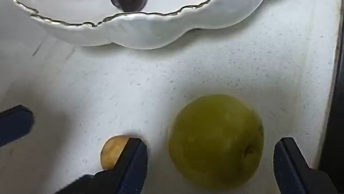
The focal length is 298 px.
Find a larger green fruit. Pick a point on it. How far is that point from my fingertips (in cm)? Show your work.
Where the fingertips would meet: at (212, 145), depth ~ 12.9 cm
Larger green fruit: at (216, 141), depth ~ 12.5 cm
Forward = object depth - fingertip depth = 12.5 - 12.9 = -0.4 cm
Right of the fingertips ~ 0.2 cm
Down from the fingertips ~ -0.3 cm
Distance = sqrt(forward**2 + right**2 + down**2) = sqrt((-0.4)**2 + 0.2**2 + (-0.3)**2) = 0.5 cm
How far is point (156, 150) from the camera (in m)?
0.173
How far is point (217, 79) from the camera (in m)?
0.197
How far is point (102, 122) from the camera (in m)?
0.192
